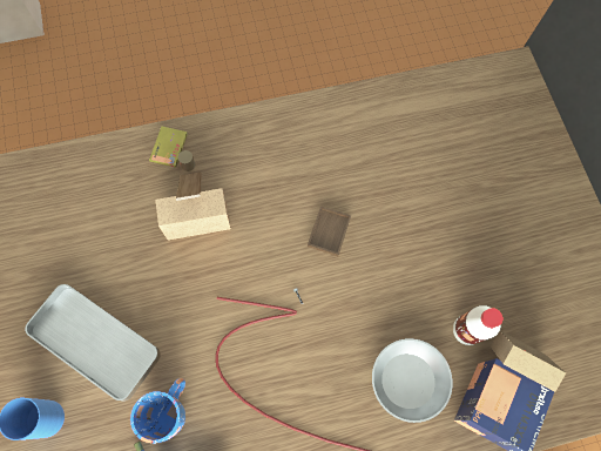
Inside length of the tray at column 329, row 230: 7.3 centimetres
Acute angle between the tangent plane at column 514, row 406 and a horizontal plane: 0°
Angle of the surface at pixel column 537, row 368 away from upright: 67°
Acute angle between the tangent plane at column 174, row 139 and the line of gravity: 90°
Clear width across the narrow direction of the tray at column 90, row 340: 9.8 centimetres
